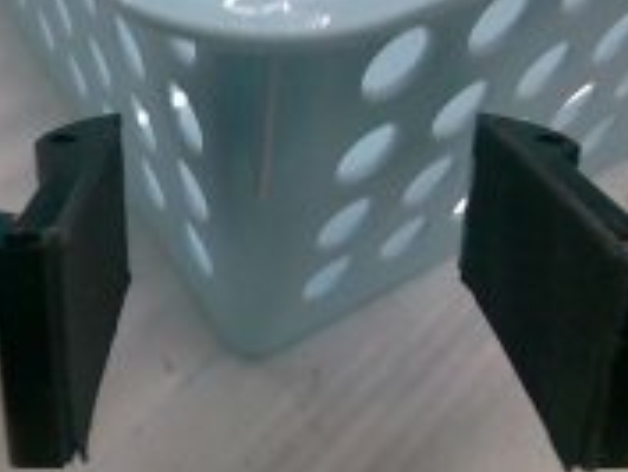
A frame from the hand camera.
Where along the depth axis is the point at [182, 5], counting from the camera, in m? 0.077 m
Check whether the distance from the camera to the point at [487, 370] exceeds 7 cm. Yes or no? yes
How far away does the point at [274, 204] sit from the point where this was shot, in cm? 10.3 cm
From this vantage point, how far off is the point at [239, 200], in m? 0.106 m
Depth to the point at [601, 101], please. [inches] 5.6 in
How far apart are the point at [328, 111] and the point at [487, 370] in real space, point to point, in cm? 7.1 cm
